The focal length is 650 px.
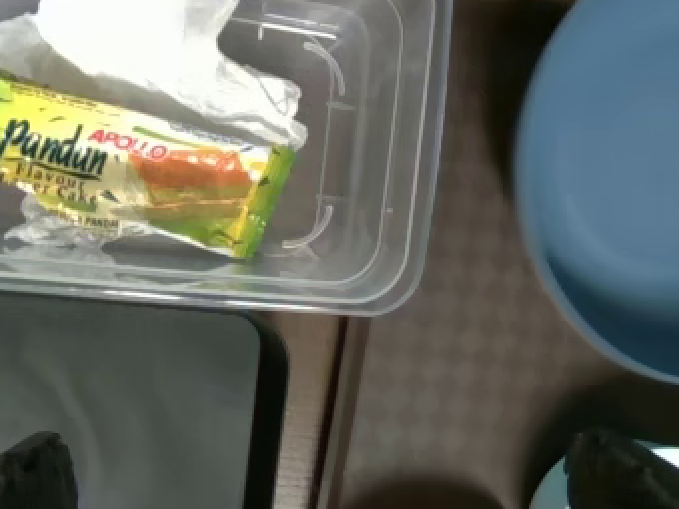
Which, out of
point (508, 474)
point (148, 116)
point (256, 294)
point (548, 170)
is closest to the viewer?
point (256, 294)

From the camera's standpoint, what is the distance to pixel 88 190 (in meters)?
0.27

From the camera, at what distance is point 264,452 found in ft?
1.08

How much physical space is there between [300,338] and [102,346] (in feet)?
0.32

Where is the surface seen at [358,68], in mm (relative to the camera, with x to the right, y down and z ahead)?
(9, -93, 322)

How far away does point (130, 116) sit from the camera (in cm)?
26.8

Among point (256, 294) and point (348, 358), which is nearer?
point (256, 294)

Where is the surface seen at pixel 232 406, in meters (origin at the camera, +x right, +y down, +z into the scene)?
(-0.054, 0.076, 0.327)

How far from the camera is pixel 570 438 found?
36.3 centimetres

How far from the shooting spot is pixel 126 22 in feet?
0.85

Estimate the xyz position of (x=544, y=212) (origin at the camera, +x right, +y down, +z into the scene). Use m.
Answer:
(0.103, -0.021, 0.330)

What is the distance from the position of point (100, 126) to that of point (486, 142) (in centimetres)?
19.2

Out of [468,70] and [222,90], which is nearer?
[222,90]

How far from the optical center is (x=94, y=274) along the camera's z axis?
0.721 ft

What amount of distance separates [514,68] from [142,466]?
0.913 ft

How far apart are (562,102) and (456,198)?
0.233 feet

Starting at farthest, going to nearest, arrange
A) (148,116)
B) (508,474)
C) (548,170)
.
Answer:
(508,474) > (548,170) > (148,116)

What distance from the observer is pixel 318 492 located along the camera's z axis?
0.34 metres

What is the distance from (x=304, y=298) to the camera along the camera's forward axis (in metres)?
0.23

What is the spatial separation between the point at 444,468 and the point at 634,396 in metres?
0.12

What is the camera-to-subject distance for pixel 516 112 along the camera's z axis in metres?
0.34

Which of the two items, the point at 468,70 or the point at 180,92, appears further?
the point at 468,70

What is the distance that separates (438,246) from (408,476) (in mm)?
122
